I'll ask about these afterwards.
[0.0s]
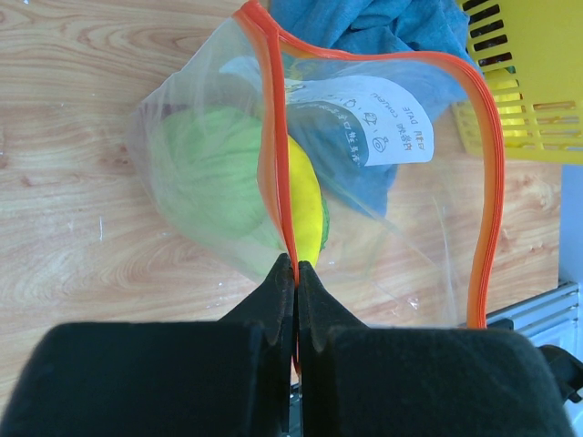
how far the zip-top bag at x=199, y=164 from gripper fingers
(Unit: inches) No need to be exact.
4 inches
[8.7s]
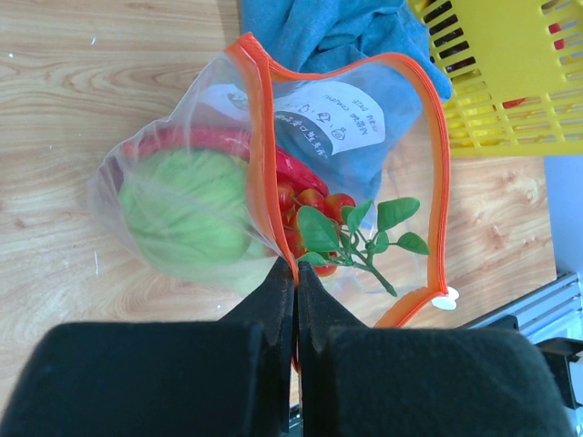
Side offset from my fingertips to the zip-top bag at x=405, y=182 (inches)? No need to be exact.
6 inches right
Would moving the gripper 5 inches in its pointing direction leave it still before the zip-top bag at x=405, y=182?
yes
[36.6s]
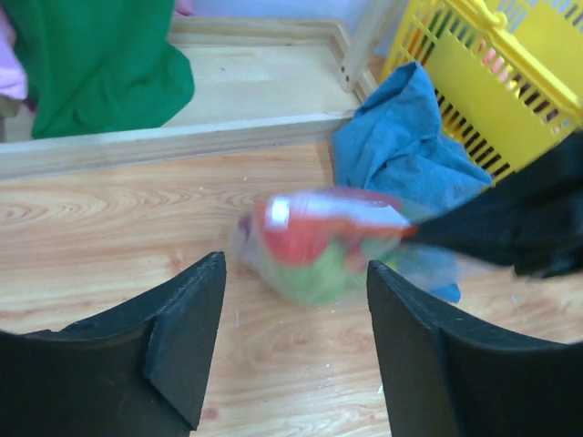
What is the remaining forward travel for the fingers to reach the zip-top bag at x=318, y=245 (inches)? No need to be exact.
3 inches
